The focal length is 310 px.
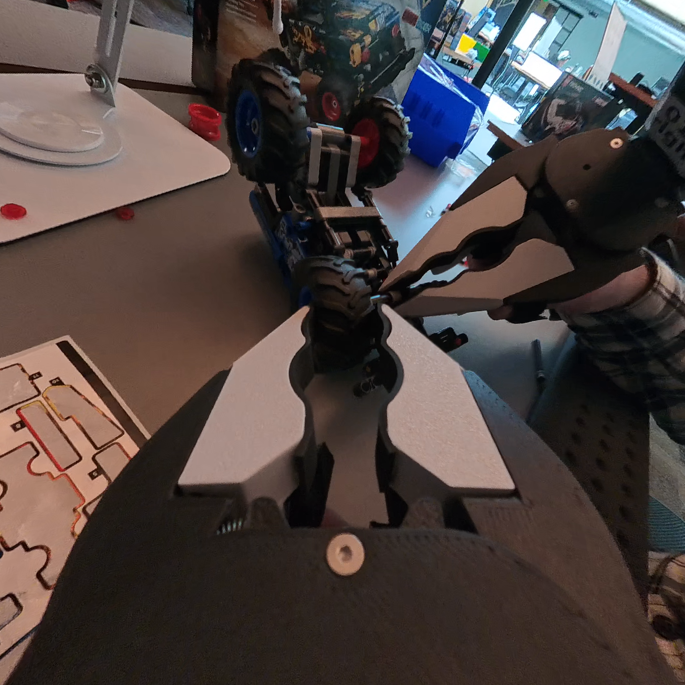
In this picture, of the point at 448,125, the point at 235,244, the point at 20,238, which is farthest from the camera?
the point at 448,125

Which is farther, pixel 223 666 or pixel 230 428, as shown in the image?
pixel 230 428

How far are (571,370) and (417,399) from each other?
0.944 ft

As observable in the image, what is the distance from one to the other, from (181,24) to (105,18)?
3403mm

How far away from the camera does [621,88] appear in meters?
1.836

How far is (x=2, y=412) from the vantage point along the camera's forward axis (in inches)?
5.26

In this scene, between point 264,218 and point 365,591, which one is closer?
point 365,591

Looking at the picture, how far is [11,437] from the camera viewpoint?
0.427 ft

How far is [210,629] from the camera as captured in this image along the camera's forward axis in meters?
0.042

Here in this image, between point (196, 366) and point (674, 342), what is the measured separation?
35.7 cm

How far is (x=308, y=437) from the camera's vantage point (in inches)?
2.89

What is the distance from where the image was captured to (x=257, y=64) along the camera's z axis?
0.505 feet

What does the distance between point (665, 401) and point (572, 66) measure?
5.997 m

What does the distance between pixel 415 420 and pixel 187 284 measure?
0.619 feet

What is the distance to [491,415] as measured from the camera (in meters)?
0.078

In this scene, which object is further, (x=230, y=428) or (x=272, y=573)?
(x=230, y=428)

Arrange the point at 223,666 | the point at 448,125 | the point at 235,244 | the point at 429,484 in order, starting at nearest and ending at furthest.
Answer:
the point at 223,666, the point at 429,484, the point at 235,244, the point at 448,125

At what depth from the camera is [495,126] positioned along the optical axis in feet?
4.553

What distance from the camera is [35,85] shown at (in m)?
0.261

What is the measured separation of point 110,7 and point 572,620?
39.9 centimetres

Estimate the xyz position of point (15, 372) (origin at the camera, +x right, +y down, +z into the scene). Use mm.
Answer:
(-150, 14, 144)

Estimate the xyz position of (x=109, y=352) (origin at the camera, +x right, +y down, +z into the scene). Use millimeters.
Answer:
(-124, 5, 166)

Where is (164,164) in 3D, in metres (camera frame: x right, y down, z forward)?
(-0.153, -0.154, 0.267)
